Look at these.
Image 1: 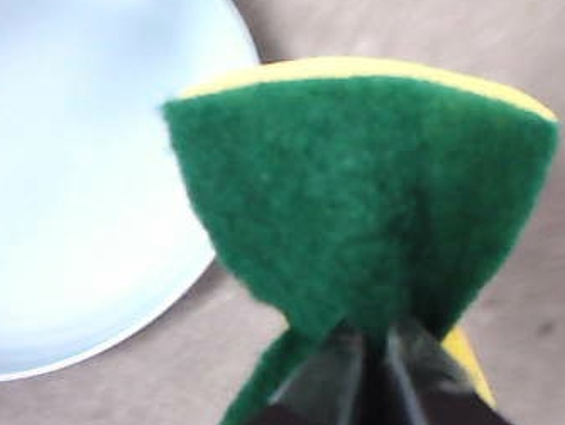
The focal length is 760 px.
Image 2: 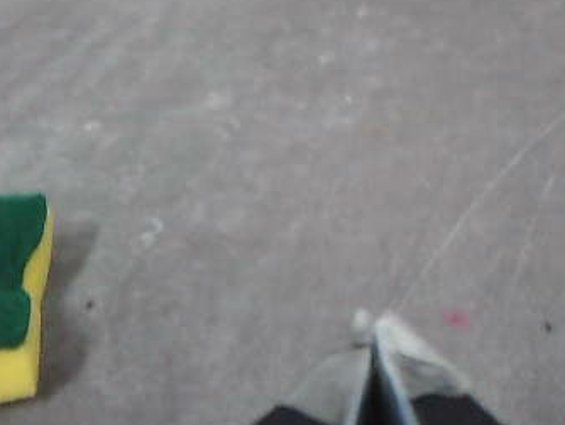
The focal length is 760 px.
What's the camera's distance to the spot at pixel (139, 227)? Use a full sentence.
Relative to the camera, the spot at pixel (139, 227) sits at a depth of 0.392 meters.
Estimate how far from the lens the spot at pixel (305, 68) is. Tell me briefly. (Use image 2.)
The depth of the spot at pixel (305, 68) is 0.517 meters.
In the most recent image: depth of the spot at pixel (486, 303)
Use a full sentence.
Seen from the camera, the spot at pixel (486, 303) lies at a depth of 0.316 meters.
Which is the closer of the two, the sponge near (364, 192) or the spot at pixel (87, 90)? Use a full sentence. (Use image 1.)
Checking the sponge near (364, 192) against the spot at pixel (87, 90), the one with less depth is the sponge near (364, 192).
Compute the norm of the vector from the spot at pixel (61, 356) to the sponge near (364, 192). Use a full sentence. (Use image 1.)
The distance from the spot at pixel (61, 356) to the sponge near (364, 192) is 0.196 meters.
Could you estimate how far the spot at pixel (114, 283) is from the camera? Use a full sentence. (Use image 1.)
The camera is separated from the spot at pixel (114, 283) by 0.318 meters.
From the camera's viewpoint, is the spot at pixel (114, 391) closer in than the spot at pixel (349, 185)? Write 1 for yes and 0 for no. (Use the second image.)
1
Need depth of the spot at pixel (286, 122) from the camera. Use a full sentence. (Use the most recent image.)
In camera coordinates, the spot at pixel (286, 122) has a depth of 0.460 meters.
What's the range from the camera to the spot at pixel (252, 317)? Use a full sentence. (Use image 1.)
Along the camera's viewing axis, the spot at pixel (252, 317) is 0.312 meters out.
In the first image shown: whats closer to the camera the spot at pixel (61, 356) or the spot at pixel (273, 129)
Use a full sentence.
Comparing the spot at pixel (61, 356) with the spot at pixel (273, 129), the nearer to the camera is the spot at pixel (273, 129).
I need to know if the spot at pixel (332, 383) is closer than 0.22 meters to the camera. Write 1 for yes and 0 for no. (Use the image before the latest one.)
1
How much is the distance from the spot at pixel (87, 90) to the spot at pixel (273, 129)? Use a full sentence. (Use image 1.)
distance from the spot at pixel (87, 90) to the spot at pixel (273, 129) is roughly 0.224 meters
